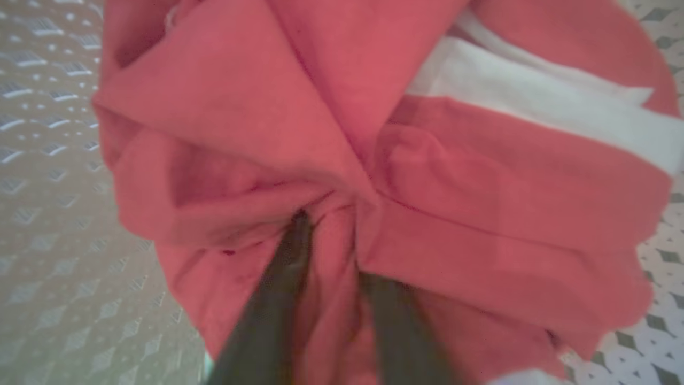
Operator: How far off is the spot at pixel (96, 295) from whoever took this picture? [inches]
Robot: approx. 4.6 in
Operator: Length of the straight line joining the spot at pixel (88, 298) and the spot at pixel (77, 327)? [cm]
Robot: approx. 1.2 cm
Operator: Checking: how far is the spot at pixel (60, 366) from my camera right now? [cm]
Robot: approx. 9.8 cm
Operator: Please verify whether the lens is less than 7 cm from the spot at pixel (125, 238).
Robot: no
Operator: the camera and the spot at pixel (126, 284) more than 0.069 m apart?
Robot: yes
